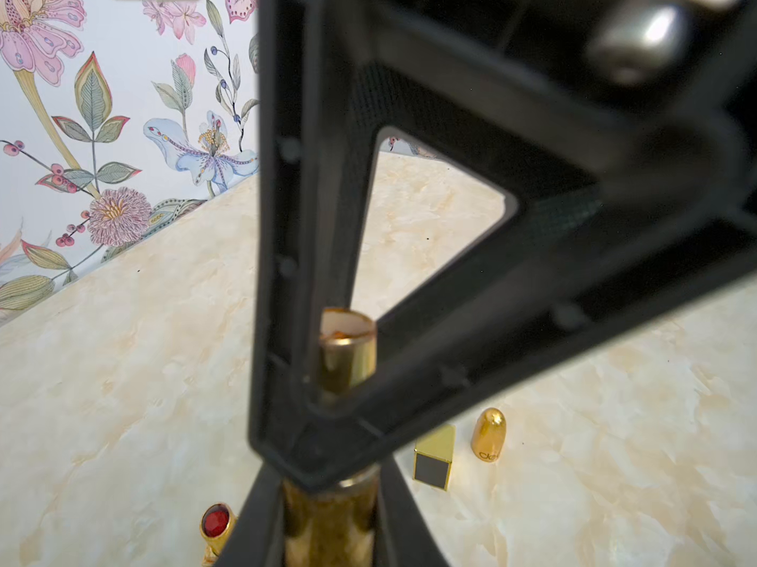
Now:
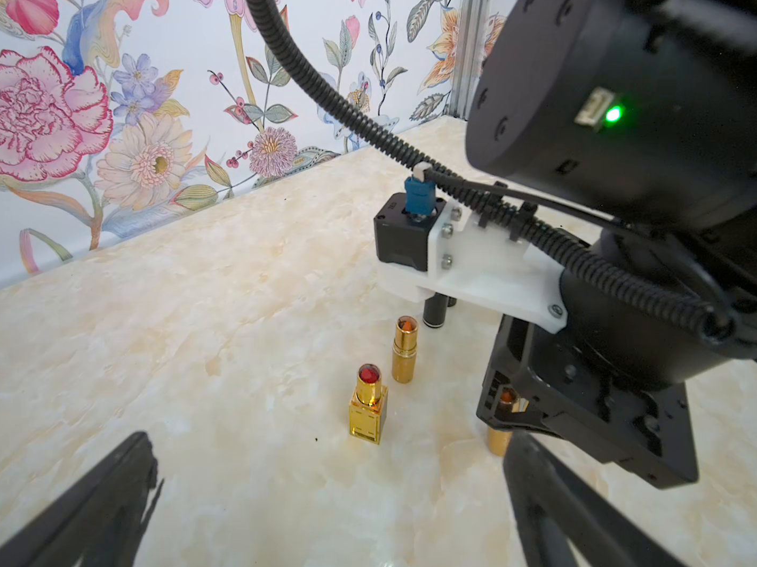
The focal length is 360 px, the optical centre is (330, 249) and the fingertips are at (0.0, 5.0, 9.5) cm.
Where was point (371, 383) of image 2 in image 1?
[217, 532]
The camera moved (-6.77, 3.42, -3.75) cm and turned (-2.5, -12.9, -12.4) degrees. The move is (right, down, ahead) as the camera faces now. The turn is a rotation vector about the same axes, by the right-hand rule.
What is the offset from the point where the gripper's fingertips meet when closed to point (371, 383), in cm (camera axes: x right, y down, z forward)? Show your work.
Match in image 1: (217, 532)
Lens distortion: small
With the camera's turn undone = (217, 532) rotated by (2.5, 12.9, 12.4) degrees = (252, 473)
Parallax in x = 252 - 371 = -119 px
Pixels from centre = 252 - 330 = -78 px
Depth = (focal length · move right - pixels from centre · move ahead) / parallax = (360 · (-6.77) - (-78) · (-3.75)) / (-119) = (-2437.2 - 292.5) / (-119) = -2729.7 / (-119) = 22.9 cm
Right of the camera ≈ 2.6 cm
Down from the camera ≈ 8.0 cm
Offset = (right, down, depth) - fingertips = (2.6, 8.0, 22.9) - (0.0, 5.0, 9.5) = (2.6, 3.0, 13.4) cm
If I closed now, would that point be between the fingertips? no
